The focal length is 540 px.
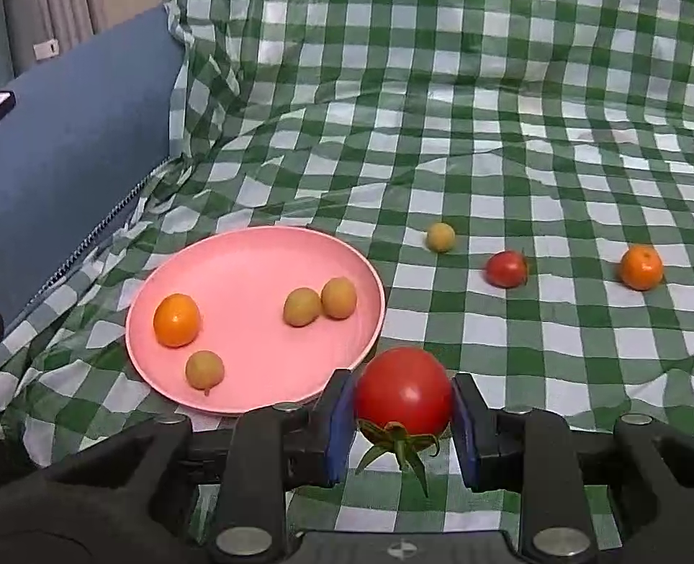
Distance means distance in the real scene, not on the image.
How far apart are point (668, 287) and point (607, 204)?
0.426 ft

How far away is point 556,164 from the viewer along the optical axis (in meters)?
0.57

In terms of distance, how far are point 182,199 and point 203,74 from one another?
0.16 metres

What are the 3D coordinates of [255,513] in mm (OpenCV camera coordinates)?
(-13, 31, 67)

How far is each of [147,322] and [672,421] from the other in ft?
1.31

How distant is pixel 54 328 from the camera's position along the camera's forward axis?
40.5cm

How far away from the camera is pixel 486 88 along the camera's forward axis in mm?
682

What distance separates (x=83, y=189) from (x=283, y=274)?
0.21m

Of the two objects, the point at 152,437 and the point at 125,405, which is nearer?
the point at 152,437

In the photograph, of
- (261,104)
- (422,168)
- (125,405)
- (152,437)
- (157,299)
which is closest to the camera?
(152,437)

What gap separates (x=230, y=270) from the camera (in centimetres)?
46.6

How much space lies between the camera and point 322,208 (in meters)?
0.55

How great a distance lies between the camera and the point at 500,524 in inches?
10.95

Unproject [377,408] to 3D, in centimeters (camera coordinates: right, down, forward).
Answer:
(0.7, 3.1, 12.9)

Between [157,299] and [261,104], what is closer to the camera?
[157,299]

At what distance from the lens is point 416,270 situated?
1.549 ft

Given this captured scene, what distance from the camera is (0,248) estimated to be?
0.37 m

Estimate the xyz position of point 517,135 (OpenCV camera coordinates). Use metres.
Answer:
(0.210, -0.182, 0.630)

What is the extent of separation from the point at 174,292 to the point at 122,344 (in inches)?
2.76

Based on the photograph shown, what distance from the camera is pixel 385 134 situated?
64.9cm

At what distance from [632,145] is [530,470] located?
0.65m

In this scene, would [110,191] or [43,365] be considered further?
[110,191]

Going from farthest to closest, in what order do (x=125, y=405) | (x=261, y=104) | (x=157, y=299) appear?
1. (x=261, y=104)
2. (x=157, y=299)
3. (x=125, y=405)
